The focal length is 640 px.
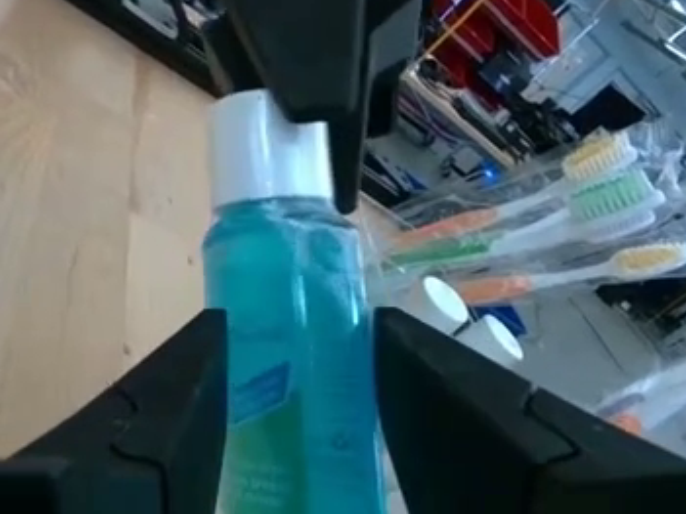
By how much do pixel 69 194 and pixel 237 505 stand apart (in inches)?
8.90

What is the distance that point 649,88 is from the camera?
507.5 centimetres

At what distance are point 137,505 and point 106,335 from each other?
208mm

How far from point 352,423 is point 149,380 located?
3.8 centimetres

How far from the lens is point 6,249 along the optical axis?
23.0 cm

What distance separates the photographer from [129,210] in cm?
31.1

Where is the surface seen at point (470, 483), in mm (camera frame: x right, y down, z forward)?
(14, 25, 76)

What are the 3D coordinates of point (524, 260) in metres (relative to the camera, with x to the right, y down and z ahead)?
(0.085, 0.001, 0.322)

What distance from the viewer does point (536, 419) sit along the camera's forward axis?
71mm

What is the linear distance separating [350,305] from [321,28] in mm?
47

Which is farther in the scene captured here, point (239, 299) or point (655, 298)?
point (655, 298)

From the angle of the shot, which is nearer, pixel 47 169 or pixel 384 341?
pixel 384 341

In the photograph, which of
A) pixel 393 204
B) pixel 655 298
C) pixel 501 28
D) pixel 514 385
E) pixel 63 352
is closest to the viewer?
pixel 514 385

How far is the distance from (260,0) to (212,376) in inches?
2.55

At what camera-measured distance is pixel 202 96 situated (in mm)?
487

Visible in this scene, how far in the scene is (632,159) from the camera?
1.004 ft

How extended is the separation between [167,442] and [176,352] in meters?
0.023

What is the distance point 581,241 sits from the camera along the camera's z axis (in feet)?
1.038

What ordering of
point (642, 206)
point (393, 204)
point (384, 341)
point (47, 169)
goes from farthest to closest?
1. point (393, 204)
2. point (642, 206)
3. point (47, 169)
4. point (384, 341)

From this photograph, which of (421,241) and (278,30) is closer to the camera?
(278,30)

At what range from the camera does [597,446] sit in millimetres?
67

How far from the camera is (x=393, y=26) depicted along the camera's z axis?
0.545 feet

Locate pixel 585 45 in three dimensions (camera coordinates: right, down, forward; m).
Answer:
(1.785, -1.594, 5.013)
